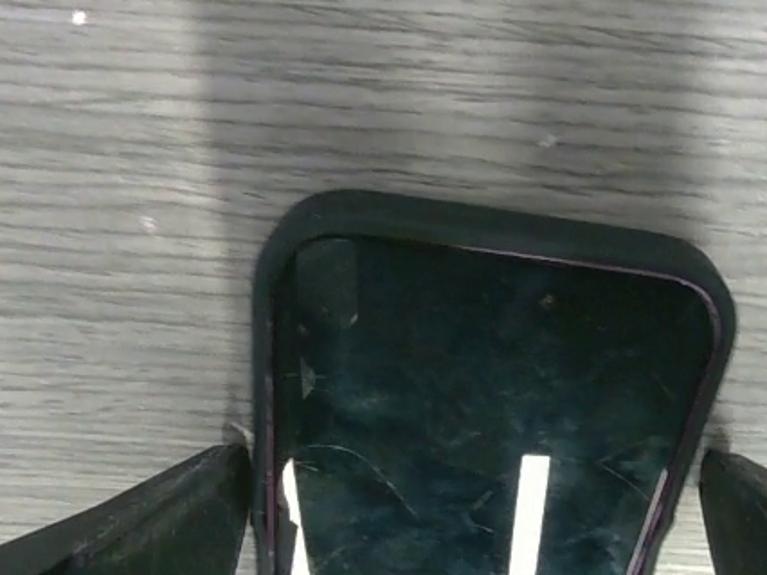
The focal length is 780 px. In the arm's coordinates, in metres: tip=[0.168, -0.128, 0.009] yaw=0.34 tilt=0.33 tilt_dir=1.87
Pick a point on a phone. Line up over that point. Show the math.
Phone: pixel (496, 345)
Spot straight below the gripper: (471, 468)
Offset right in the image ~ 0.005 m
Offset up in the image ~ 0.031 m
Image right, in the arm's axes = (cos(yaw), sin(yaw)) = (cos(0.34), sin(0.34)) = (0.943, 0.333)
Image up, in the arm's axes = (-sin(yaw), cos(yaw)) = (-0.333, 0.943)
Move = offset right * image right + offset up * image up = 0.005 * (0.943, 0.333) + 0.031 * (-0.333, 0.943) = (-0.006, 0.031) m
New position = tip + move = (0.168, -0.128) + (-0.006, 0.031) = (0.162, -0.097) m
Distance to move = sqrt((-0.006)**2 + 0.031**2) = 0.032 m
Lined up already (within 0.02 m)? 0.032 >= 0.02, so no
